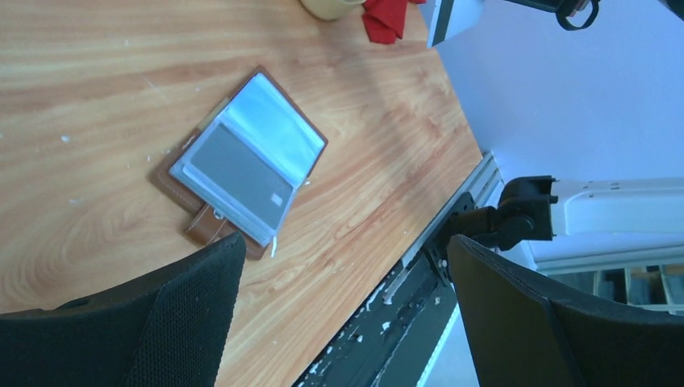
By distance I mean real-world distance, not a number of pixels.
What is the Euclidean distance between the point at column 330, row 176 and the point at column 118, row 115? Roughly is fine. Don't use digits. Twenty centimetres.
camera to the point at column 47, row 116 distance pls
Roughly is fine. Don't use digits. Twenty-one centimetres.
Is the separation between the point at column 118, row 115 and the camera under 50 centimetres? Yes.
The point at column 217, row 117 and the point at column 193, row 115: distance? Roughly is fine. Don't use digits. Two centimetres.
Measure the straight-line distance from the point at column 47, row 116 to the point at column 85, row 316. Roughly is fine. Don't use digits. Twenty-one centimetres.
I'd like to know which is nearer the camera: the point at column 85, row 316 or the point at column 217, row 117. The point at column 85, row 316.
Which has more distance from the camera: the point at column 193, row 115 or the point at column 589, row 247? The point at column 589, row 247.
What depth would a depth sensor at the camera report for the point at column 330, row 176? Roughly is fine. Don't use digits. Thirty-eight centimetres.
